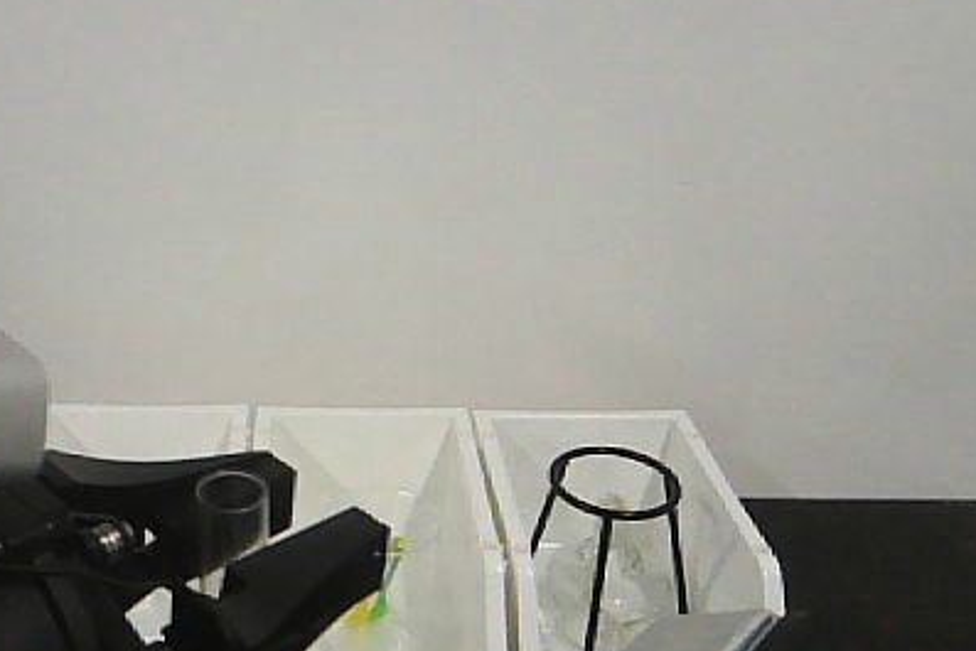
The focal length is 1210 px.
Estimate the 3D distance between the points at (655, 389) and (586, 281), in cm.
10.8
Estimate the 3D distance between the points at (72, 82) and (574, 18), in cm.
34.7
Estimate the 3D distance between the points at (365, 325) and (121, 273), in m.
0.186
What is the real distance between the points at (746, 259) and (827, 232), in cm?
6.2
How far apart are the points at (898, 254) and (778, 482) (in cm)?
20.3
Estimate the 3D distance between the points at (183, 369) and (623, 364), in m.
0.337
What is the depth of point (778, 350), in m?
0.928
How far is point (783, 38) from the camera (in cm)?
83.6
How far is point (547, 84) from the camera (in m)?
0.840
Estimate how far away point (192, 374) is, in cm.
93.6
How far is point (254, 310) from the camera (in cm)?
91.3
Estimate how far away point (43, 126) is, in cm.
85.3
